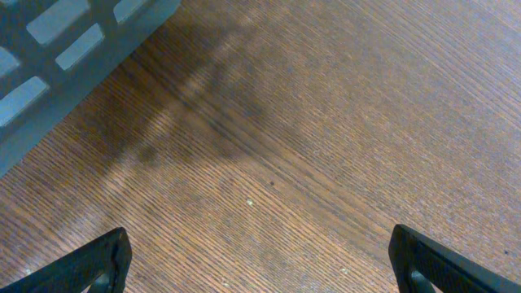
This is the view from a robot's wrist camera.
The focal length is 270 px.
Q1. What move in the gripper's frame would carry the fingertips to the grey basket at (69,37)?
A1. 8.7 cm left, then 6.5 cm up, then 5.8 cm forward.

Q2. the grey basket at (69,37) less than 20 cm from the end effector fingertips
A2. Yes.

